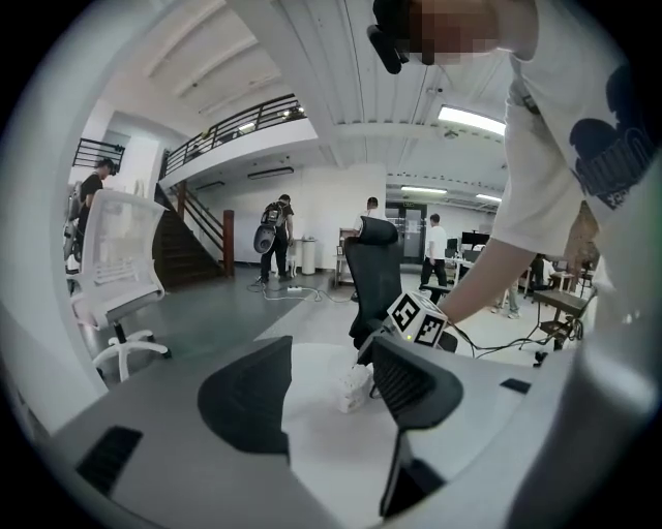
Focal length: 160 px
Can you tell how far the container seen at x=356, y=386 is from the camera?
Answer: 0.24 meters
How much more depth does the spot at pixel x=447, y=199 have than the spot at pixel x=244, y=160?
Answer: 1.52 meters
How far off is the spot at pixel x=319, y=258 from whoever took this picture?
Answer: 3.54 meters
